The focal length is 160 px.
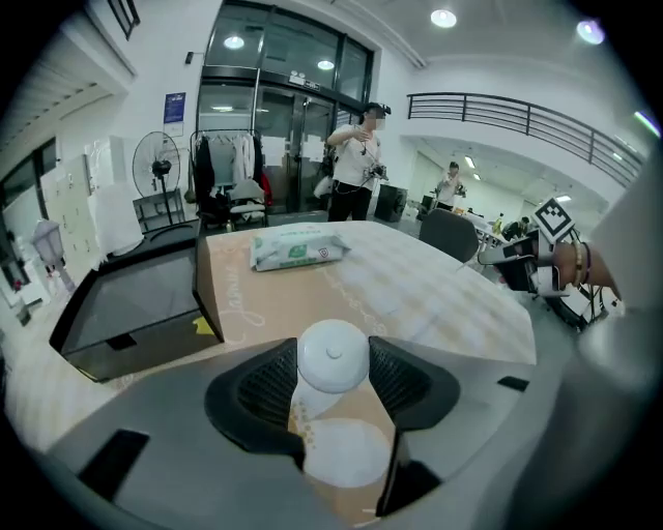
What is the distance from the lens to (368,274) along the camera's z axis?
306mm

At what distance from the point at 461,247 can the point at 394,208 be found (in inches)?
119.60

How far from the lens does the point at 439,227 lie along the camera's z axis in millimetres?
979

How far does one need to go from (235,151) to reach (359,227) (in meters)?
2.499

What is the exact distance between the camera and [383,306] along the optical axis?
0.236 metres

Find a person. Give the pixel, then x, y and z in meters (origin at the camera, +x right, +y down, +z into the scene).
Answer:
[357, 167], at (0.246, -0.913, 1.333)

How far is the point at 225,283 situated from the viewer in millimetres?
233

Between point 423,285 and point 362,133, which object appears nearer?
point 423,285

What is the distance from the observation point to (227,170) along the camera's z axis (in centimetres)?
214.7

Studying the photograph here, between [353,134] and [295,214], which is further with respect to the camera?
[295,214]

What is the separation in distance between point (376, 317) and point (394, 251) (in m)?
0.255

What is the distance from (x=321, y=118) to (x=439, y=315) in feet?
12.968

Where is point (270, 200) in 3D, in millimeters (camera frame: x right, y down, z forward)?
(-1049, -1098, 2502)

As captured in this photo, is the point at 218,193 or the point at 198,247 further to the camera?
the point at 218,193

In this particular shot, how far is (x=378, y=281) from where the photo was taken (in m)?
0.292

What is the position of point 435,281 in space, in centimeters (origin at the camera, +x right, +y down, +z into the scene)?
(23.2, 3.9, 31.3)

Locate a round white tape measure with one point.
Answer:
(332,357)

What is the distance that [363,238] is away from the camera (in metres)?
0.466

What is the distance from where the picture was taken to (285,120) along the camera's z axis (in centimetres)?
226.7
